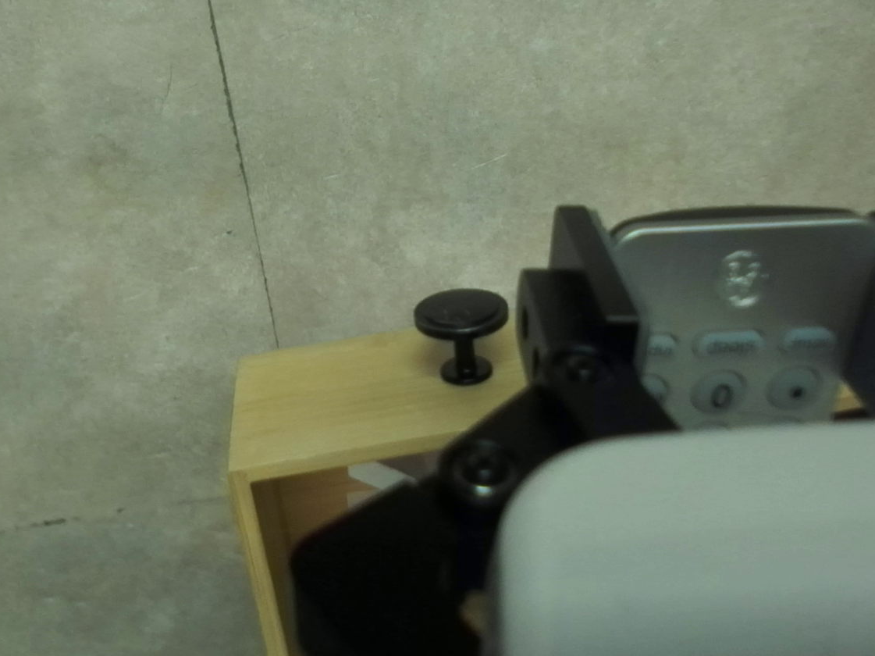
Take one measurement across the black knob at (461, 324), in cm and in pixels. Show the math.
True size ~ 3.1 cm
Edge pixels: (461, 289), (461, 385)
Apparent size = 385 - 289 = 96 px
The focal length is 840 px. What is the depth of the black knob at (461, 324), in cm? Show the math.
Distance = focal length * true size / apparent size = 840 * 3.1 / 96 = 27.1 cm
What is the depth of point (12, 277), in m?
0.379
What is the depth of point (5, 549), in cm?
43.5
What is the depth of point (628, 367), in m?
0.114
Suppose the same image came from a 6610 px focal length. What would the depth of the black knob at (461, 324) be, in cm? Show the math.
Distance = focal length * true size / apparent size = 6610 * 3.1 / 96 = 213.4 cm
